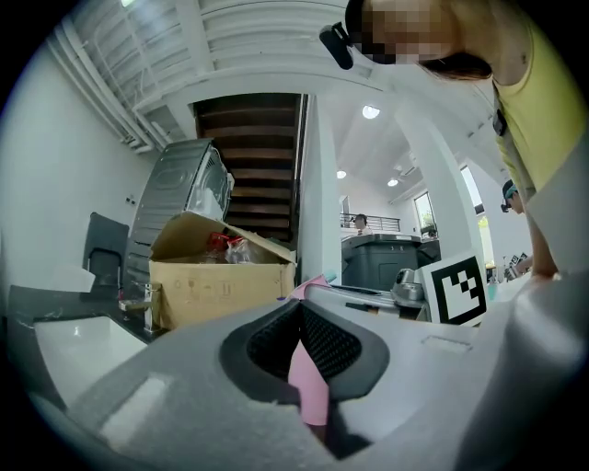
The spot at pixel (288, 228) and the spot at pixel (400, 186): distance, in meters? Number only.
6.99
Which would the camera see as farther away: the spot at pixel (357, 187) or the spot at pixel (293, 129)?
spot at pixel (357, 187)
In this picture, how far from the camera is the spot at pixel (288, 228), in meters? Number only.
2.26
